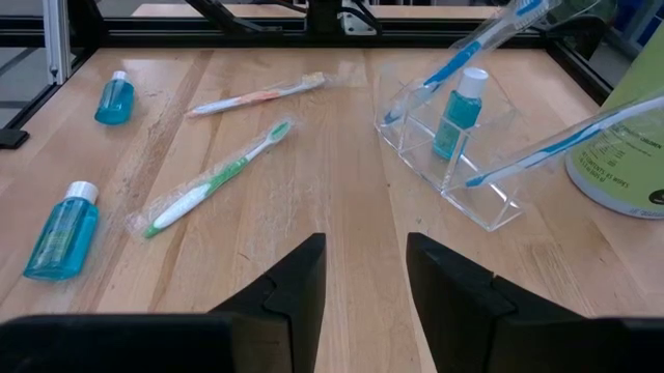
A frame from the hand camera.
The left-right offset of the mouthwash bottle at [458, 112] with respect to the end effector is 10.4 centimeters to the right.
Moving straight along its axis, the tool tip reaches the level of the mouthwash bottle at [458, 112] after 21.9 centimeters.
